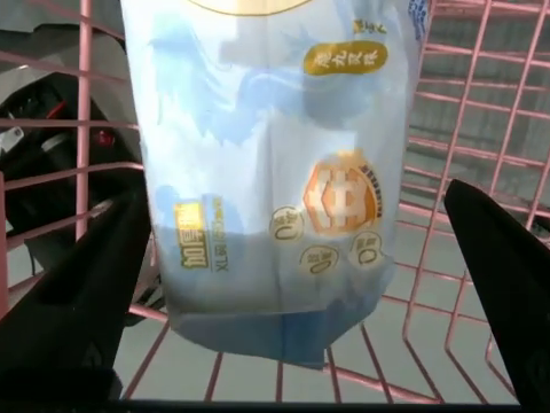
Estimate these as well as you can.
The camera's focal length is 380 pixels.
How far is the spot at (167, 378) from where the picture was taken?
95 centimetres.

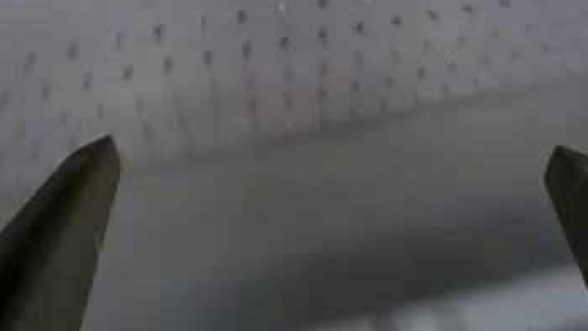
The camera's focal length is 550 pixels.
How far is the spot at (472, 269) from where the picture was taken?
34 centimetres.

